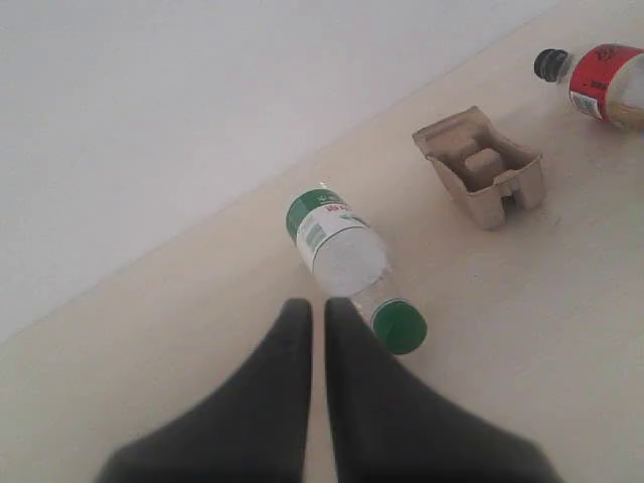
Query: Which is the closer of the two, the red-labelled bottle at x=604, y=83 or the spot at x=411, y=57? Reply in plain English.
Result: Going with the red-labelled bottle at x=604, y=83.
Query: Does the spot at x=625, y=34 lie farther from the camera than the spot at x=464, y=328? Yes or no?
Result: Yes
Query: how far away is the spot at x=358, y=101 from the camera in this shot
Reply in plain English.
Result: Close to 0.691 m.
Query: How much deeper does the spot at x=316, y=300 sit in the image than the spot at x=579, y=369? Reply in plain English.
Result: Around 0.156 m, I think.
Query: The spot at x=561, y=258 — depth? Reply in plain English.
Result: Estimated at 0.352 m.
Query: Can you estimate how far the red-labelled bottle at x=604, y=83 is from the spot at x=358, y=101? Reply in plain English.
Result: Around 0.340 m.
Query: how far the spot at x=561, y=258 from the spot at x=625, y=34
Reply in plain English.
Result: Close to 0.348 m.
